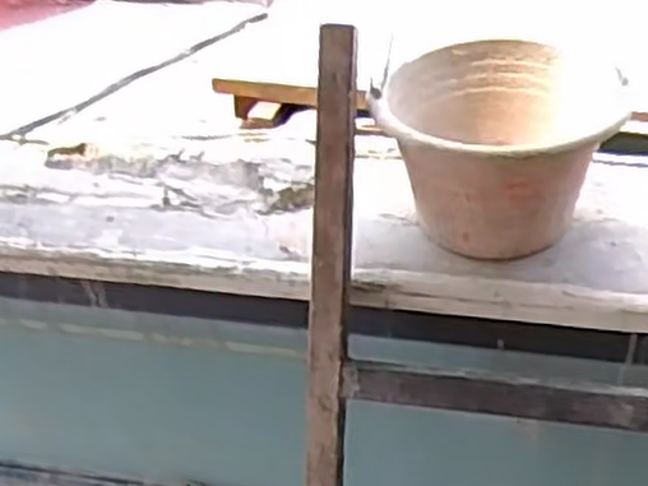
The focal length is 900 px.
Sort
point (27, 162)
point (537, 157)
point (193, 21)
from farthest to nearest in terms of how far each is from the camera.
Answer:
1. point (193, 21)
2. point (27, 162)
3. point (537, 157)

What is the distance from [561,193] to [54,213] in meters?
0.582

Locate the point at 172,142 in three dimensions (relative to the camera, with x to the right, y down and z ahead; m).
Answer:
(-0.191, -0.126, 1.165)

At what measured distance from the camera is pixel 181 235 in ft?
3.366

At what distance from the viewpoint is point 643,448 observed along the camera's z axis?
118.2 centimetres

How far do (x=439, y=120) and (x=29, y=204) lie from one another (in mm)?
495

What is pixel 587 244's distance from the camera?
939 millimetres

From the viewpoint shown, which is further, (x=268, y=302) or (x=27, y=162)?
(x=27, y=162)

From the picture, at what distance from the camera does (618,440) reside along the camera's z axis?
3.901ft

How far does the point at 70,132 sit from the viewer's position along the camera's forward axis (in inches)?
50.20

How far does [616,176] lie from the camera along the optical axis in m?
1.047

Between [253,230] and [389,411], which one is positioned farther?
[389,411]

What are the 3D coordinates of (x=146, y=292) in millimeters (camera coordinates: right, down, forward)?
(-206, 59, 1052)

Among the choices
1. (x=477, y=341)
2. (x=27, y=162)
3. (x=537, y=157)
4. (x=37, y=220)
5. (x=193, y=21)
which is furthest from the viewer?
(x=193, y=21)

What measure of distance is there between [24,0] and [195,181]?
3.111 feet

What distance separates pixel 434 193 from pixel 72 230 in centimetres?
42.7

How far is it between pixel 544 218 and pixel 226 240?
0.346 meters

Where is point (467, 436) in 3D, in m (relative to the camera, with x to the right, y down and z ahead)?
(0.203, 0.275, 1.258)

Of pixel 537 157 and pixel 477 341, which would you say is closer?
pixel 537 157

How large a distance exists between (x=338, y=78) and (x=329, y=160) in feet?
0.258

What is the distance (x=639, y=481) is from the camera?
3.912 ft

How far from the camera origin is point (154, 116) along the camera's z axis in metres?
1.268

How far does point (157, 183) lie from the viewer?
1110 millimetres
